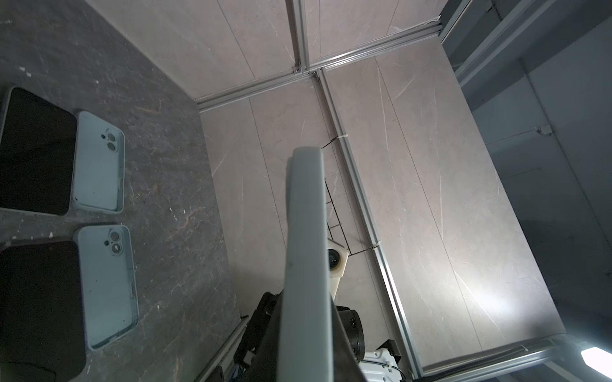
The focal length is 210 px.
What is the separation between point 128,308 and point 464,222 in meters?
0.884

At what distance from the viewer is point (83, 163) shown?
0.318 metres

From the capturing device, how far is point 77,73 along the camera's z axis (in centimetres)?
35.2

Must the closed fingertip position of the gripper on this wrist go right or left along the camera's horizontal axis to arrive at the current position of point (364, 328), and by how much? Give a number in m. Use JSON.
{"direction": "right", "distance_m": 0.187}

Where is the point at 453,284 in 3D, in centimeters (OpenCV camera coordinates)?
(47.0, 30.8, 68.1)

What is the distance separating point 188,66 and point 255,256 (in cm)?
60.7

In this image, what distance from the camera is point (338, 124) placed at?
2.506 ft

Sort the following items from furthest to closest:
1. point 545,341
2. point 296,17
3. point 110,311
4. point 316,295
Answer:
point 545,341
point 296,17
point 110,311
point 316,295

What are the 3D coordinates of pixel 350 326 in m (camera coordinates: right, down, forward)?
(0.015, 0.044, 0.069)

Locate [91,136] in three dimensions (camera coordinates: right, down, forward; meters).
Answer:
(-0.343, -0.067, 0.343)

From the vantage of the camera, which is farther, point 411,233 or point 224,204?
point 224,204

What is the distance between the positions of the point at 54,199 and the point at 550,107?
3616 mm

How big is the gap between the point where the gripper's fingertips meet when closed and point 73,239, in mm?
358

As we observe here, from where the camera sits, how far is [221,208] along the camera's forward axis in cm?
77.6

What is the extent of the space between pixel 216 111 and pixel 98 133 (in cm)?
50.7

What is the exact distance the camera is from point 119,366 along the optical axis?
0.969 ft

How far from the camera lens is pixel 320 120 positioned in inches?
31.42

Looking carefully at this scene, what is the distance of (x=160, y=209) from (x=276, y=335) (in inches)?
19.35

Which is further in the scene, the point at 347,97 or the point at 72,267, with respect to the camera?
the point at 347,97

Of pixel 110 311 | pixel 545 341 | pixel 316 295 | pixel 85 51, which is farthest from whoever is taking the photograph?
pixel 545 341

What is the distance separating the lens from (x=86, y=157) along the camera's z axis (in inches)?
12.87

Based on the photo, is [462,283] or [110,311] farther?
[462,283]

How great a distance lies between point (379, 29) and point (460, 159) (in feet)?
1.665

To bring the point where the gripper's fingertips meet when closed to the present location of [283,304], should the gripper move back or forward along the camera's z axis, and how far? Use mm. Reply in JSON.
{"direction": "back", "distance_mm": 35}

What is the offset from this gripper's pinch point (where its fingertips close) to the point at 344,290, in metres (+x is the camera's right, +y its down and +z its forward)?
(0.126, 0.283, 0.603)

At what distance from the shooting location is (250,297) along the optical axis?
2.377 feet

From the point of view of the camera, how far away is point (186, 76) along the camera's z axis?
68.9 cm
